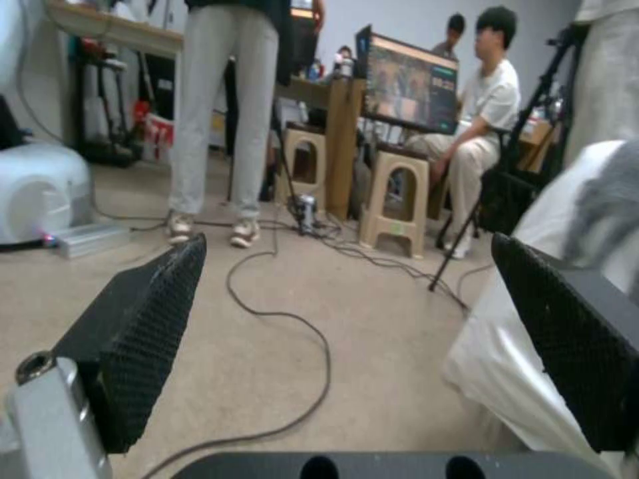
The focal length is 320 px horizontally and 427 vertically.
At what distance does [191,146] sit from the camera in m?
1.349

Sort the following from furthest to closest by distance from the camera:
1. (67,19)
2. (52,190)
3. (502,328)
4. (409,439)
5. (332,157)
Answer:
(332,157), (67,19), (52,190), (409,439), (502,328)

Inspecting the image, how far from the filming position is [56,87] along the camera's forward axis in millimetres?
1889

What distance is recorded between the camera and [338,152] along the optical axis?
213.6 cm

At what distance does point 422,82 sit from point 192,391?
5.676 feet

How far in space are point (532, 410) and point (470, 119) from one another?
2036 millimetres

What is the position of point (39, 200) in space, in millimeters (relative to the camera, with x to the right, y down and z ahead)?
(-961, -99, 1106)

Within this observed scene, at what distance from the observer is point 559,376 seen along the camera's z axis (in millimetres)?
87

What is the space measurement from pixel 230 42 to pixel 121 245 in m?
0.738

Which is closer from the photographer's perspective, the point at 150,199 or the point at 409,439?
the point at 409,439

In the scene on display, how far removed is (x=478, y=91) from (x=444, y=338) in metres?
1.622

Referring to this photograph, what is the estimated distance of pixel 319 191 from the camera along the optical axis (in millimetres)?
2180

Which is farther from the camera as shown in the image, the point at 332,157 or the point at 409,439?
the point at 332,157

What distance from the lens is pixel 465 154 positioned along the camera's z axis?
1.922 meters

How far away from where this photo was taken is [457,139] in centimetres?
212.4

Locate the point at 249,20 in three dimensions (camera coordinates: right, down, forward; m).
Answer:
(-0.276, -0.637, 1.262)

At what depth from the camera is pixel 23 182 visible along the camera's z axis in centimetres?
106.4

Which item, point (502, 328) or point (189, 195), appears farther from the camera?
point (189, 195)

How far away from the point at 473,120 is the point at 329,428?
1.983 metres

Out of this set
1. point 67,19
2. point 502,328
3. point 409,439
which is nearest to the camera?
point 502,328

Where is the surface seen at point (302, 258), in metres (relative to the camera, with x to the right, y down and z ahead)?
(-0.083, 0.065, 1.478)

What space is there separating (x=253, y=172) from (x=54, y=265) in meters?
0.755

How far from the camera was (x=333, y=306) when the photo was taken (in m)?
1.173
